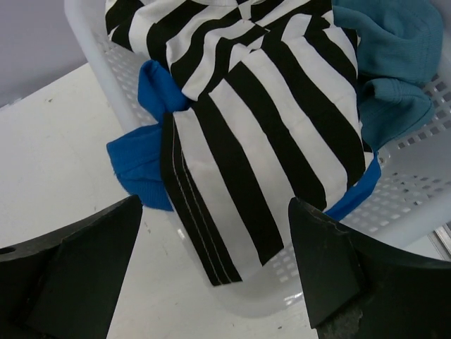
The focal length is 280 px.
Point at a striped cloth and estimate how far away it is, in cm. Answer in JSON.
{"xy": [268, 133], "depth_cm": 18.9}
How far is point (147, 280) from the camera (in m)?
0.324
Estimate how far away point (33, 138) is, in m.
0.359
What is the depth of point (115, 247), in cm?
11.6
